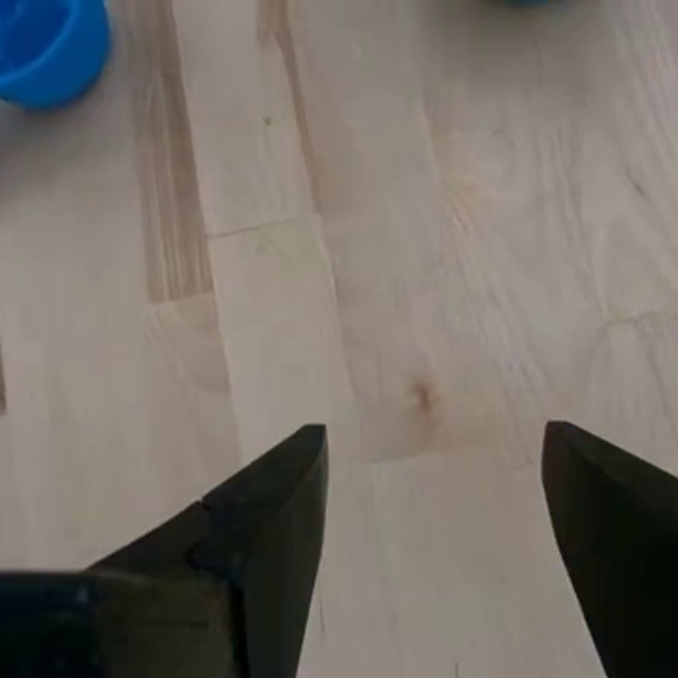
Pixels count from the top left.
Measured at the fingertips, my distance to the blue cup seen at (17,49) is 260 mm.
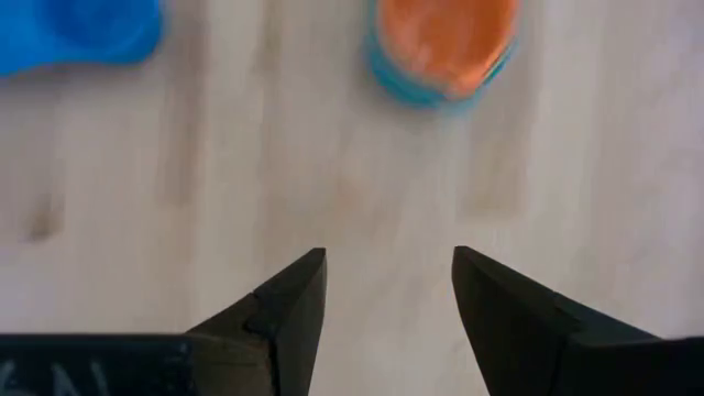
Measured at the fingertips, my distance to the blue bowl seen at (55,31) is 241 mm.
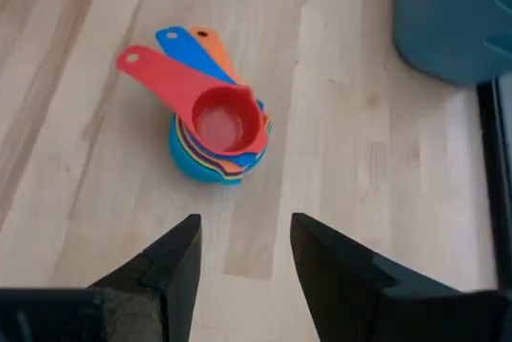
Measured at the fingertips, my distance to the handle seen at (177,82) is 165 mm.
